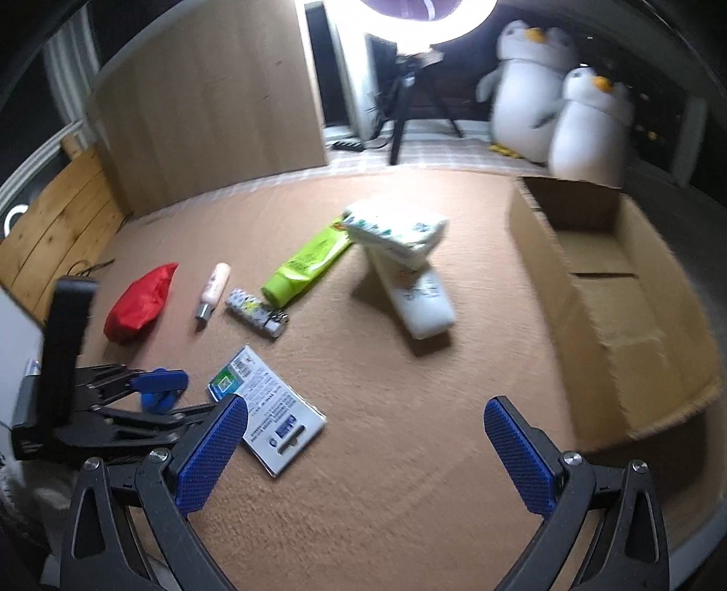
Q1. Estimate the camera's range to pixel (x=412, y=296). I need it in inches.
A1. 8.3 inches.

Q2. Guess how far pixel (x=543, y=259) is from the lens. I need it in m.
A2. 0.200 metres.

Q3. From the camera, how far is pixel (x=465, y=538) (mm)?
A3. 130 millimetres.

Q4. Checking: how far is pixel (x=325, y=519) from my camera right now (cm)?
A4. 15.2 centimetres.

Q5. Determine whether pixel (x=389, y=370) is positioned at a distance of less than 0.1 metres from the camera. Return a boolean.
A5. False

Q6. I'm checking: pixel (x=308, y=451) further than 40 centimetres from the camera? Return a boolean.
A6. False

